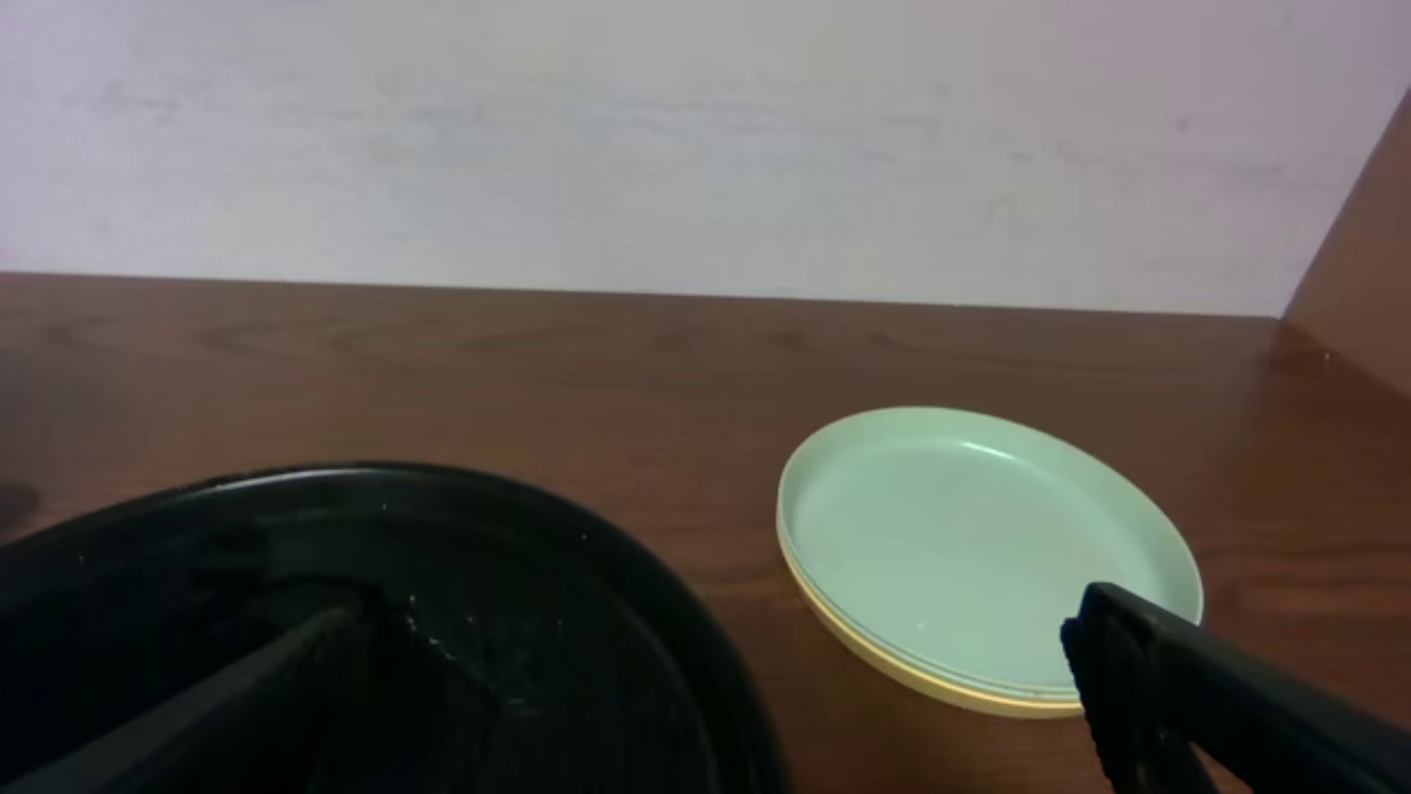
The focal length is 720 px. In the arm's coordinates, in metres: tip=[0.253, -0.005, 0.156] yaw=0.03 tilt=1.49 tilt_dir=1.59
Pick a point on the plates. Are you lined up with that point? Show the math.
Plates: pixel (986, 548)
Spot straight below the gripper: below the image
Offset right in the image ≈ 0.149 m
Offset up in the image ≈ 0.208 m
Image right, in the arm's axes = (cos(yaw), sin(yaw)) = (cos(0.03), sin(0.03)) = (1.000, 0.030)
Image up, in the arm's axes = (-sin(yaw), cos(yaw)) = (-0.030, 1.000)
Move = offset right * image right + offset up * image up = 0.149 * (1.000, 0.030) + 0.208 * (-0.030, 1.000) = (0.143, 0.212) m
Goal = tip + move = (0.253, -0.005) + (0.143, 0.212) = (0.396, 0.207) m
Distance to move = sqrt(0.143^2 + 0.212^2) = 0.256 m
Lined up (within 0.02 m)? 0.256 >= 0.02, so no
